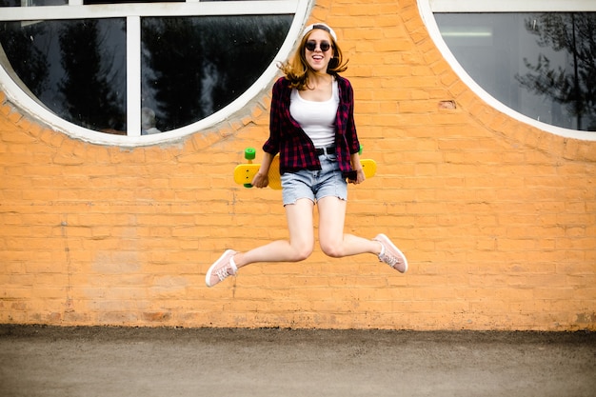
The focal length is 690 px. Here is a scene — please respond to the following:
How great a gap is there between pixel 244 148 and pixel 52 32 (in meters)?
1.82

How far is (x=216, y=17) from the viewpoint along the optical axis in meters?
5.33

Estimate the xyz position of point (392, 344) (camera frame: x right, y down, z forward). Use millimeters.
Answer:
(665, 1023, 4879)

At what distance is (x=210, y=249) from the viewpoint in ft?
17.2

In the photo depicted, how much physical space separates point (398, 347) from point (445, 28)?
237cm

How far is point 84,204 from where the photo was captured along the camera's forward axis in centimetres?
534

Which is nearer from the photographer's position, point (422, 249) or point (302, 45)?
point (302, 45)

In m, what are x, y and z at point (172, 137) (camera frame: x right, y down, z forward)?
(-0.95, -0.46, 5.30)

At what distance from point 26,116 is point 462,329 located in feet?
12.2

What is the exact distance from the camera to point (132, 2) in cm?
541

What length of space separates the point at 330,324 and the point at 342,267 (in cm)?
44

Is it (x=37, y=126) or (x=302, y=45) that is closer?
(x=302, y=45)

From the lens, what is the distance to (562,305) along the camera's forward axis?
16.9 feet

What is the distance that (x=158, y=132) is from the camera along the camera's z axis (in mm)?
5359

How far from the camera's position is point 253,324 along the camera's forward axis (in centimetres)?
525

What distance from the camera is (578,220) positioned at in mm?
5133

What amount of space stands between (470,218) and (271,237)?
1.49m

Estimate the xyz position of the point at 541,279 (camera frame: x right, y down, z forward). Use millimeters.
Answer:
(1802, 600, 5148)

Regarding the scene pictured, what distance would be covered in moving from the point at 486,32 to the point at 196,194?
8.21ft

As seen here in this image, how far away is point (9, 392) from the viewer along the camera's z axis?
3.90m

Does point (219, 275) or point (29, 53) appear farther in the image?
point (29, 53)
